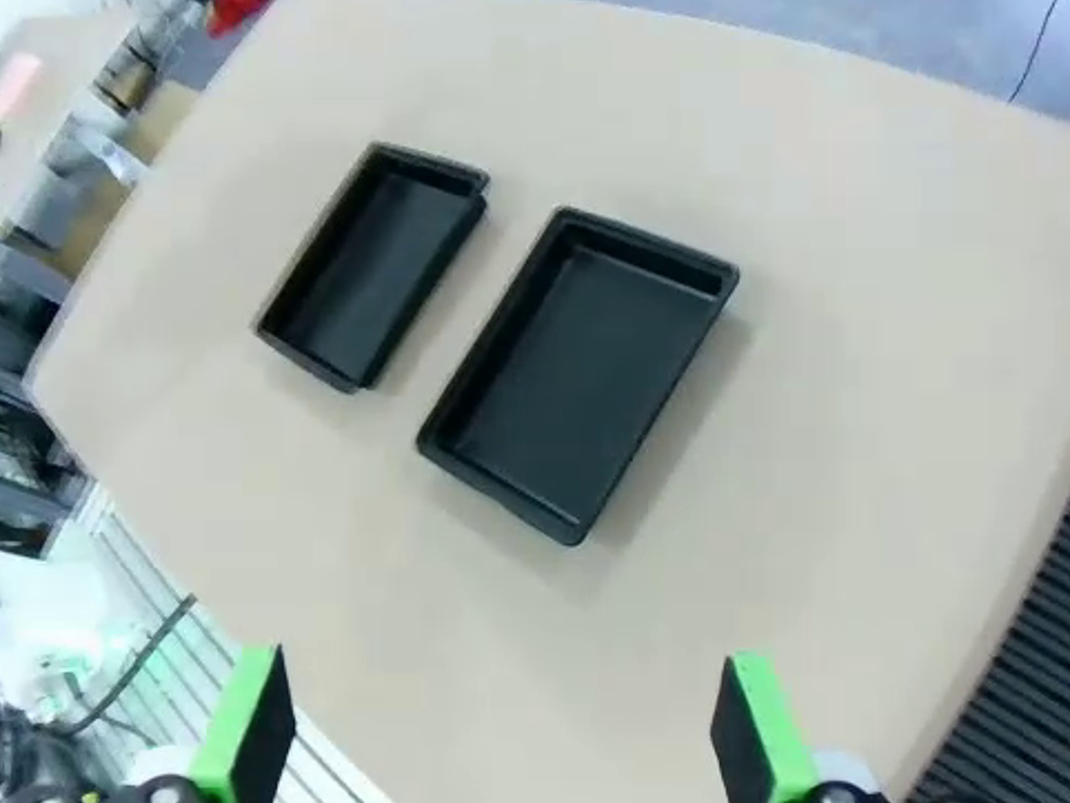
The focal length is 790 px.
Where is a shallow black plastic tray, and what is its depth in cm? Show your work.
Position in the image: (551, 402)
Edges: (494, 498), (652, 235)
Size in the image = √((652 − 494)² + (498 − 235)²) = 307 px
True size ≈ 19.0 cm
Depth = focal length × true size / size in the image = 790 × 19.0 / 307 = 48.9 cm
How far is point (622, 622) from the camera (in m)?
0.438
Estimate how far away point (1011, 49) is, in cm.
129.5
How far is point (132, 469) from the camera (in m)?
0.690
